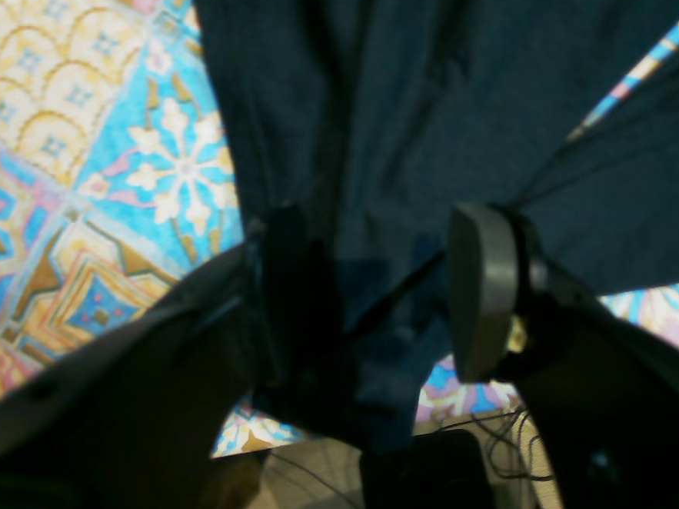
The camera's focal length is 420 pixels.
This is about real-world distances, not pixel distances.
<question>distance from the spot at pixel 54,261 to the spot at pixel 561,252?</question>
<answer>0.257 m</answer>
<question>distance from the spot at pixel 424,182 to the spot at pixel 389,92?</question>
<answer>0.045 m</answer>
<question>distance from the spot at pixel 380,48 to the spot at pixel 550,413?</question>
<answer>0.174 m</answer>
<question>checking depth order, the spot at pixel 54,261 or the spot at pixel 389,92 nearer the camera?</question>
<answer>the spot at pixel 389,92</answer>
